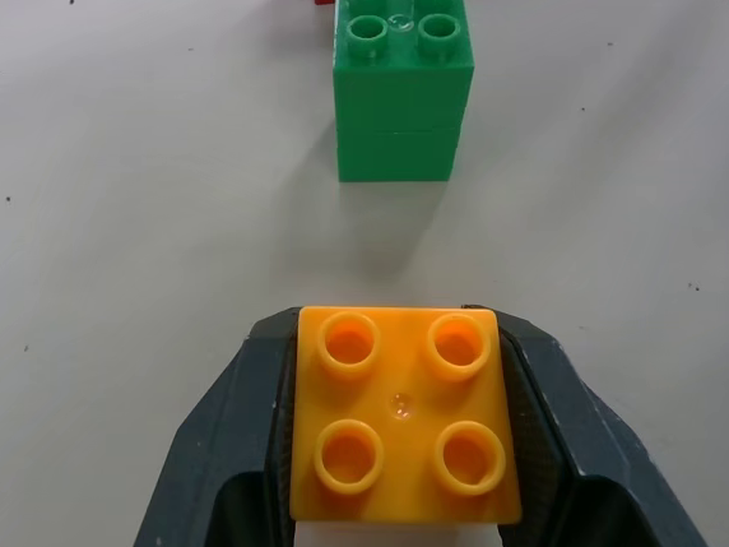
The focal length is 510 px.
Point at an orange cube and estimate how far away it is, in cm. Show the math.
Position in the image: (403, 434)
Edge pixels: (405, 521), (409, 309)
Span in the image = sqrt((409 - 405)**2 + (521 - 309)**2) = 212 px
Actual span ~ 3.3 cm
Distance from the camera = focal length * actual span / span in the image = 510 * 3.3 / 212 = 7.9 cm
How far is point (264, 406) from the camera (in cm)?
6.8
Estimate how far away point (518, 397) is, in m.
0.07
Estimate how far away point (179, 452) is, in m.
0.06
